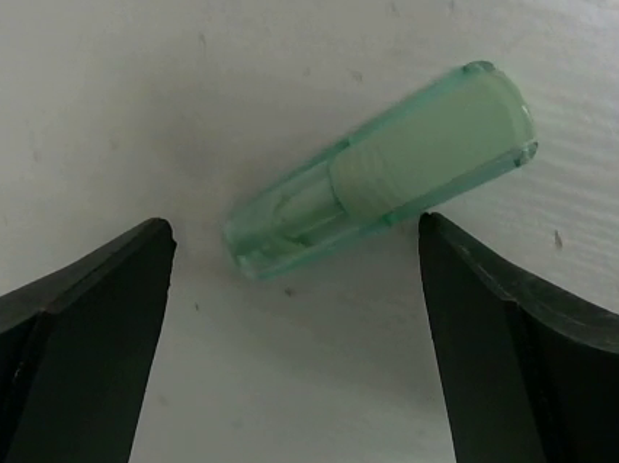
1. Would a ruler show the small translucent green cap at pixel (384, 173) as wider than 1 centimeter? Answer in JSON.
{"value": true}
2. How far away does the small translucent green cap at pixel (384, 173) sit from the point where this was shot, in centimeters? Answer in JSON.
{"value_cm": 15.0}
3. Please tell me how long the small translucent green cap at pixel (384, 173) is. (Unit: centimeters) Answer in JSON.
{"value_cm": 8.8}
